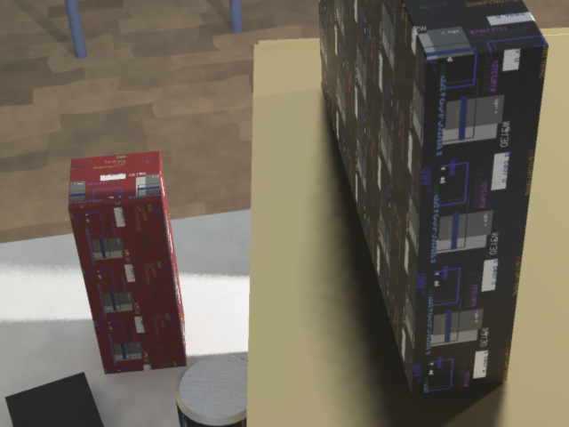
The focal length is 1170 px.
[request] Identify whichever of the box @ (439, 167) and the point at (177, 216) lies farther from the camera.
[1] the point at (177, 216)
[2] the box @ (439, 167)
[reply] [1]
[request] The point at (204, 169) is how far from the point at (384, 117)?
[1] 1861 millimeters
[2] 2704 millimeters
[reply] [1]
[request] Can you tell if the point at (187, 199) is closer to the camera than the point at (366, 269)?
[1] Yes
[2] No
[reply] [2]
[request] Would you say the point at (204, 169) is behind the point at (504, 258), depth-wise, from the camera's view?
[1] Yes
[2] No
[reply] [1]
